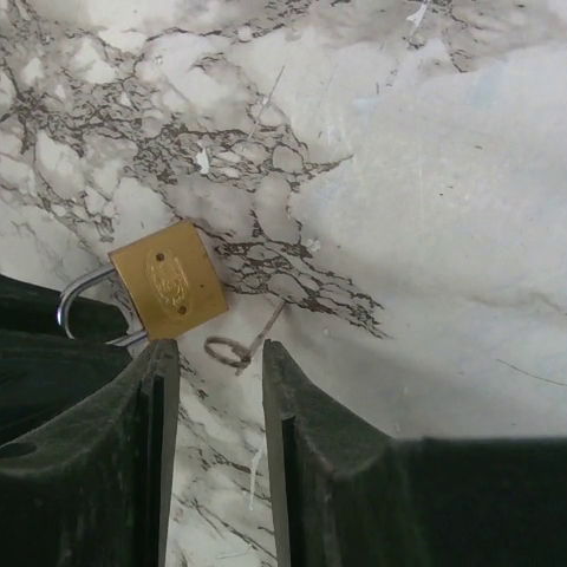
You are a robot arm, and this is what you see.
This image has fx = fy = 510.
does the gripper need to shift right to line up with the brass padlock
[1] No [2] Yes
[1]
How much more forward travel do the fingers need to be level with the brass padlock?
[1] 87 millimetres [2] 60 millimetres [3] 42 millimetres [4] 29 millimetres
[3]
